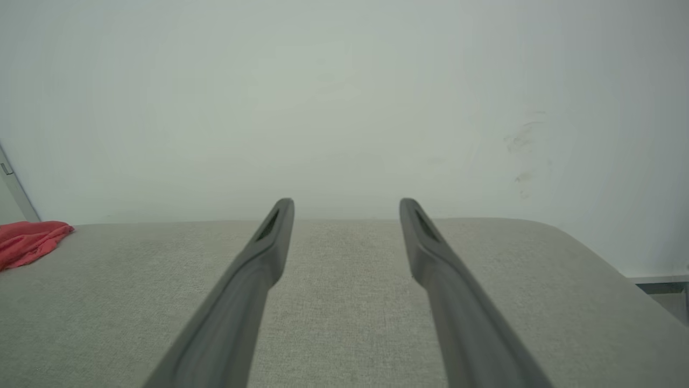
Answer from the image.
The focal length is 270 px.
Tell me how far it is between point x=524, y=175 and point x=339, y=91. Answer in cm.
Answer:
46.9 cm
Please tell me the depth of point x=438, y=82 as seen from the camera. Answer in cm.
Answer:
55.1 cm
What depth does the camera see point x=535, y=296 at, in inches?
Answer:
11.5 in
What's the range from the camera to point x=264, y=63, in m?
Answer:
0.562 m
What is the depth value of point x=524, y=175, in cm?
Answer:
60.7 cm
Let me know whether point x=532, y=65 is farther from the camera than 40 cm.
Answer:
Yes
